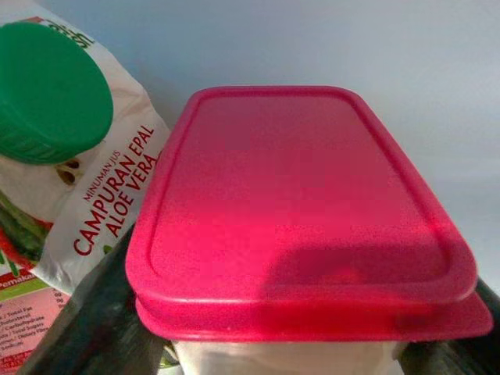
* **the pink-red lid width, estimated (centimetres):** 6.0
